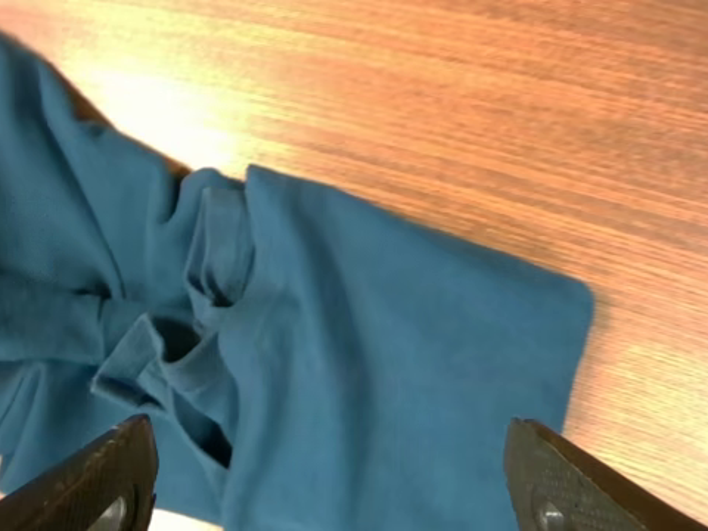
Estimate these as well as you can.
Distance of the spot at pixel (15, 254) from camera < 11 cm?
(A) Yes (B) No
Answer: (B)
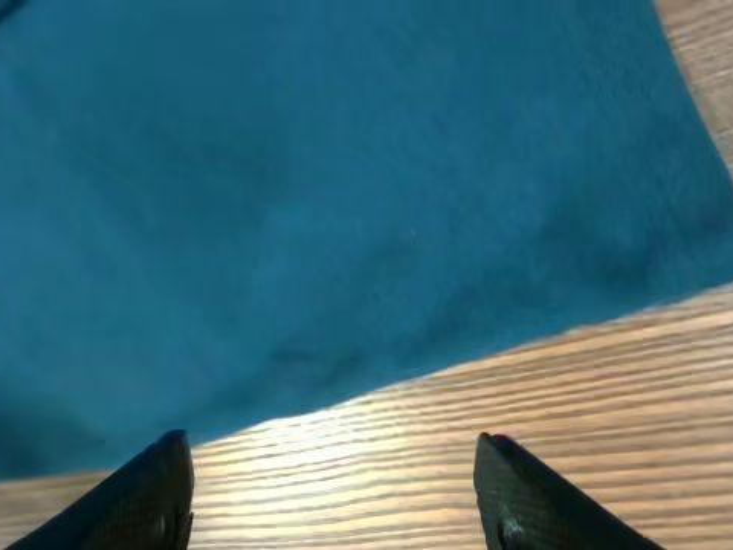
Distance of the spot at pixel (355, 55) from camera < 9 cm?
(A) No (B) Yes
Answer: (A)
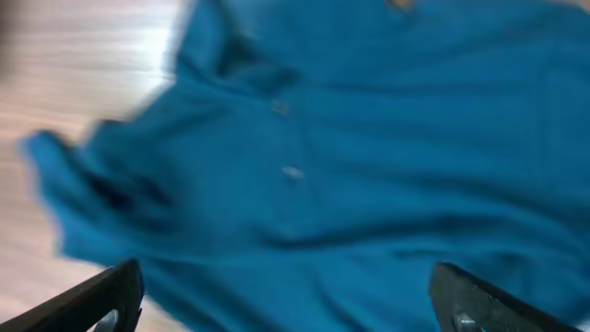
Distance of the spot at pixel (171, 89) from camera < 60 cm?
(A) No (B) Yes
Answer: (B)
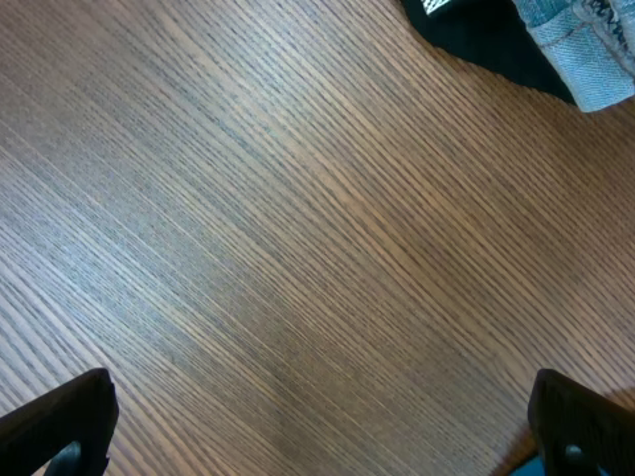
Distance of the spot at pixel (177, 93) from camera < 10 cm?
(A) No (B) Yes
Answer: (A)
